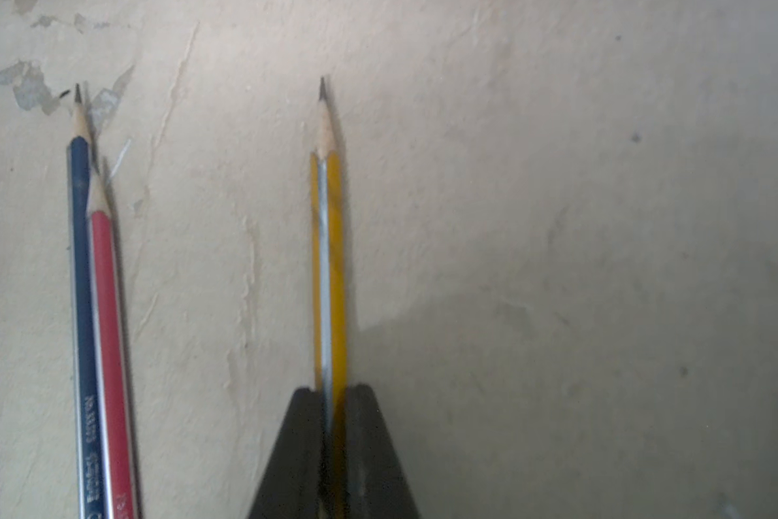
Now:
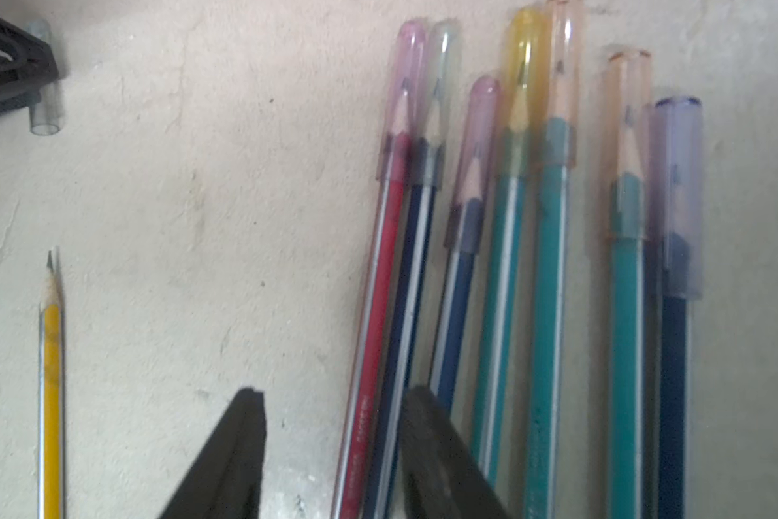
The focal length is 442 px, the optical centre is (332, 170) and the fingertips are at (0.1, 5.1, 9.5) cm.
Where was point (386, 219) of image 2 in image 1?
out of view
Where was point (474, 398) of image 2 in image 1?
out of view
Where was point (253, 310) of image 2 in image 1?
[616, 181]
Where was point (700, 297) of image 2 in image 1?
out of view
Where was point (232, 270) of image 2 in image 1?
[570, 116]
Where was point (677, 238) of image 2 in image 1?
out of view
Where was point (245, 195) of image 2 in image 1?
out of view
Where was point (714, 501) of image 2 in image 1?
out of view
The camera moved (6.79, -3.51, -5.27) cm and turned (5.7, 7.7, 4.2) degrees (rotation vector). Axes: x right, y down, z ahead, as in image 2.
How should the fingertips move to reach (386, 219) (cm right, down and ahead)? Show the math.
Same point in image 1: out of view, so can't triangulate
Estimated depth ≈ 13.0 cm
Right of the camera = (x - centre x) * depth / focal length = (386 - 332) * 13.0 / 442 = 1.6 cm
Down from the camera = (y - centre y) * depth / focal length = (219 - 170) * 13.0 / 442 = 1.4 cm
From the fingertips = (right, down, depth) - fingertips = (1.6, 1.4, 13.0) - (0.1, 5.1, 9.5) = (1.5, -3.7, 3.5) cm
Would closing now pinch that exact spot? no
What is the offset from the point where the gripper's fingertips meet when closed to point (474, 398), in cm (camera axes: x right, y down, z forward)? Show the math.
Same point in image 1: out of view, so can't triangulate
Estimated depth ≈ 11.9 cm
Right of the camera ≈ 3.8 cm
Down from the camera ≈ 5.7 cm
From the fingertips = (right, down, depth) - fingertips = (3.8, 5.7, 11.9) - (0.1, 5.1, 9.5) = (3.7, 0.6, 2.4) cm
Would closing now pinch that exact spot? no
